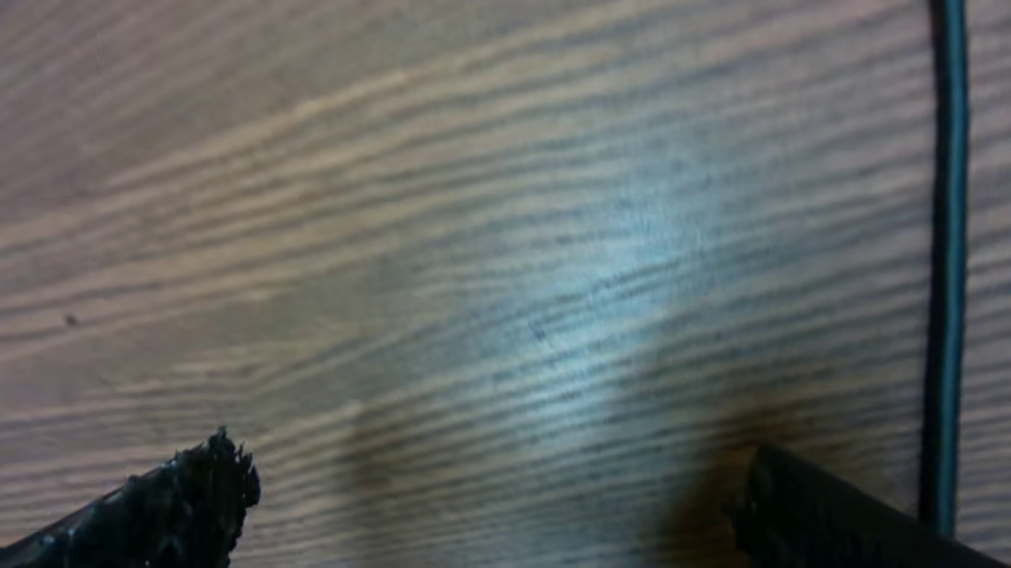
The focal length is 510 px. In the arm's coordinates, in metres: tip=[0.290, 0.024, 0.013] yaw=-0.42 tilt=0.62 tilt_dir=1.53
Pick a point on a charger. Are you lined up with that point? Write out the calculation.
Charger: pixel (945, 237)
Going straight down, the gripper lands at: (527, 447)
Error right in the image ≈ 0.084 m
Error up in the image ≈ 0.044 m
Image right, in the arm's axes = (cos(yaw), sin(yaw)) = (cos(-0.42), sin(-0.42)) = (0.913, -0.408)
Image up, in the arm's axes = (-sin(yaw), cos(yaw)) = (0.408, 0.913)
Move = error right × image right + error up × image up = 0.084 × (0.913, -0.408) + 0.044 × (0.408, 0.913) = (0.095, 0.006) m
New position = tip + move = (0.290, 0.024) + (0.095, 0.006) = (0.385, 0.030) m
Length of the move = √(0.095² + 0.006²) = 0.095 m
Lined up (within 0.02 m)? 0.095 ≥ 0.02, so no
